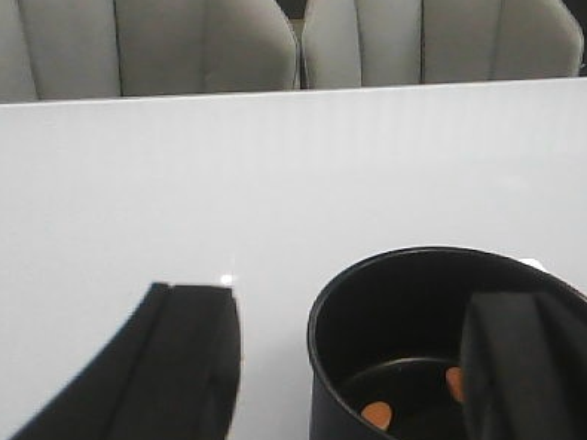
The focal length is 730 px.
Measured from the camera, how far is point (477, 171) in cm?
73.8

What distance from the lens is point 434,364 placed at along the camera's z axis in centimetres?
48.4

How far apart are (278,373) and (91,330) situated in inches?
5.36

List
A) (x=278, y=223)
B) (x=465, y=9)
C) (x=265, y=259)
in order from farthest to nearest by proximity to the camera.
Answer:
(x=465, y=9) > (x=278, y=223) > (x=265, y=259)

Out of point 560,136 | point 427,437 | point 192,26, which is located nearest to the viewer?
point 427,437

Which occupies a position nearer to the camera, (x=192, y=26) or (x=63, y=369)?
(x=63, y=369)

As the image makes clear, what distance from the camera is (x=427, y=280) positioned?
46.0 centimetres

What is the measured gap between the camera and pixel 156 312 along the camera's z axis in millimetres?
105

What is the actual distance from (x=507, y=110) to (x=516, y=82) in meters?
0.109

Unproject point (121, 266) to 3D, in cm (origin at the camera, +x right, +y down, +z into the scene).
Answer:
(-13.3, 3.5, 58.4)

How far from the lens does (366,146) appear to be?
781 millimetres

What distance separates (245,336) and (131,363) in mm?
422

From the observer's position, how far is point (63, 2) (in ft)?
3.511

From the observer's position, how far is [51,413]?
8.7 centimetres

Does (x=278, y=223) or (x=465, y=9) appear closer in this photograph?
(x=278, y=223)

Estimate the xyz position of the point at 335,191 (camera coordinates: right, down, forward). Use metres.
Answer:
(0.040, -0.028, 0.697)

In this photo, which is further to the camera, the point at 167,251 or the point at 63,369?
the point at 167,251

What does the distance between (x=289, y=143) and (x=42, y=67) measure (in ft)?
1.581

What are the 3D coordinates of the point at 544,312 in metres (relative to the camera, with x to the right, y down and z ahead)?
(0.035, 0.013, 0.102)

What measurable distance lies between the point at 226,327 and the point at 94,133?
2.355 feet

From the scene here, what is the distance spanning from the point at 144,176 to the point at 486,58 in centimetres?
73.2

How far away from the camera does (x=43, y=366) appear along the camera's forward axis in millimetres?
490

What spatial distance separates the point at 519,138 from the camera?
2.664ft
